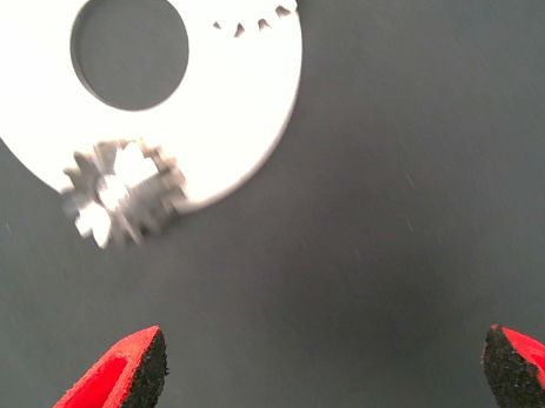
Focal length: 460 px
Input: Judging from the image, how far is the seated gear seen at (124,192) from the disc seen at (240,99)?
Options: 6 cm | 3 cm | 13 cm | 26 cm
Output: 6 cm
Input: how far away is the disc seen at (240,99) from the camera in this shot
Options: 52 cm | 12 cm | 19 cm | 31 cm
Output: 19 cm
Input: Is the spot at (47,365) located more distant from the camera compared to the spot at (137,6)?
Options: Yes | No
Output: Yes
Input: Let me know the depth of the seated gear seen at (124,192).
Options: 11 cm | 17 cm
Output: 17 cm
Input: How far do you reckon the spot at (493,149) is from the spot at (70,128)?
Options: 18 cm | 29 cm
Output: 18 cm
